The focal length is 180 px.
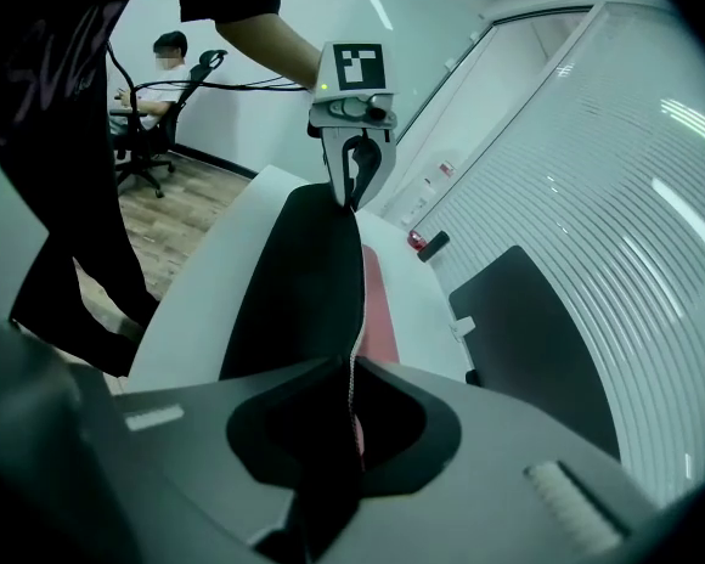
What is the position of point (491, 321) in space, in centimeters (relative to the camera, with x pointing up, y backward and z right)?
(-9.5, -36.4, 31.9)

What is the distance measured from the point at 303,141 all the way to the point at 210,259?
172.0 centimetres

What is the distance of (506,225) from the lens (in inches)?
16.18

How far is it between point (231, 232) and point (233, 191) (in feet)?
5.287

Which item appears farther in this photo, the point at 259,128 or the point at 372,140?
the point at 259,128

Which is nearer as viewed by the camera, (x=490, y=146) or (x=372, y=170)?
(x=372, y=170)

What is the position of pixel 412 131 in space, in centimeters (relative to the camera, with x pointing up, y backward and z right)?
(139.4, -136.6, 57.2)

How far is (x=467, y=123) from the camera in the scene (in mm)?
1235

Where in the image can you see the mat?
(302,293)

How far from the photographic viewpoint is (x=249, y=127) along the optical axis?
1.208 m

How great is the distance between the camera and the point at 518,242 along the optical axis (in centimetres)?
37.5

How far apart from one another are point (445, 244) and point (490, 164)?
0.339 metres

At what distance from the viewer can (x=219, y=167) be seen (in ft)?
4.703

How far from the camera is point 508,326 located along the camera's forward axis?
12.85 inches

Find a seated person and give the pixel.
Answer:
(146, 99)

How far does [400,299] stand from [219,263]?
0.346m

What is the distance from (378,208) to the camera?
2028 mm

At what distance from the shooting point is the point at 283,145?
1.384 m

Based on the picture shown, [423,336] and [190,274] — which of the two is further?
[423,336]
